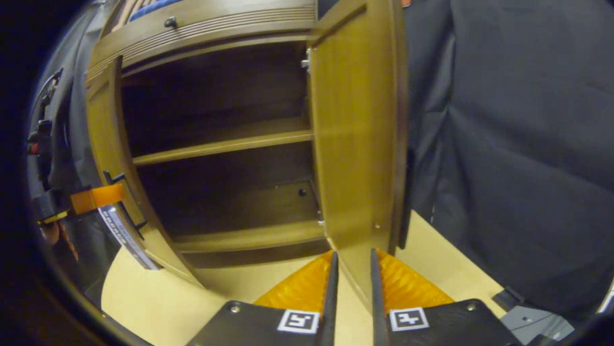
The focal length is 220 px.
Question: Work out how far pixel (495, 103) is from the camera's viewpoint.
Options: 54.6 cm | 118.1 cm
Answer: 54.6 cm

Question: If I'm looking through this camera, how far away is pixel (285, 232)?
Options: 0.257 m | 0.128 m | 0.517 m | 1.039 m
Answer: 0.517 m

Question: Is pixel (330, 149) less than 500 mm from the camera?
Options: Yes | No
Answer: Yes

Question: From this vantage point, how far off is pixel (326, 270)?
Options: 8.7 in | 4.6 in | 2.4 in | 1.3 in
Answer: 4.6 in

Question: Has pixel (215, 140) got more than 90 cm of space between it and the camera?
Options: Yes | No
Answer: No

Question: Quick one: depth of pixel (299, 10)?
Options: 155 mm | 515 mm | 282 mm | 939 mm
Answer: 282 mm

